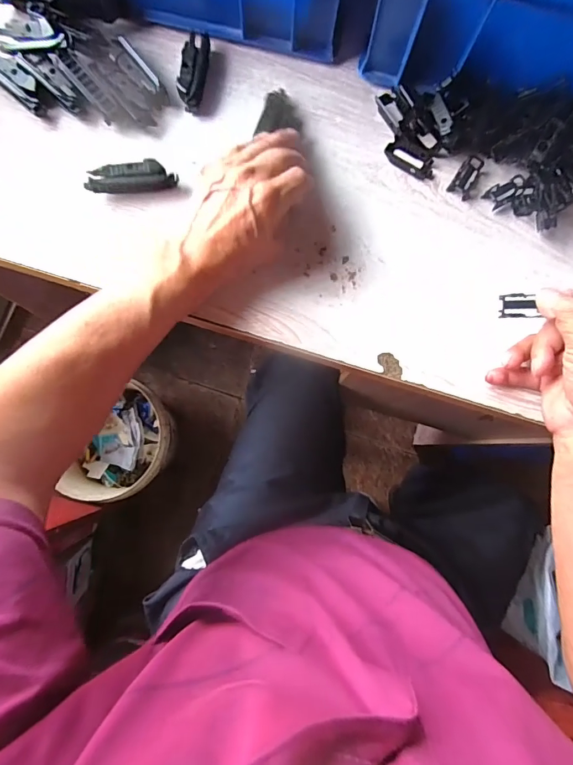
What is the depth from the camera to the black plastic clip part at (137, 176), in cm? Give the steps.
Edge pixels: (84, 183), (178, 178)
Real size across the view: about 8.6 cm
Apparent size = sqrt((178 - 84)^2 + (183 - 178)^2) = 94 px
Focal length: about 410 px
Distance from the camera = focal length * real size / apparent size = 410 * 8.6 / 94 = 37.5 cm
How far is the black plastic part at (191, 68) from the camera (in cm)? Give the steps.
Edge pixels: (202, 33), (187, 111)
Real size across the view: about 7.7 cm
Apparent size = sqrt((202 - 187)^2 + (111 - 33)^2) = 79 px
Distance from the camera = focal length * real size / apparent size = 410 * 7.7 / 79 = 40.0 cm
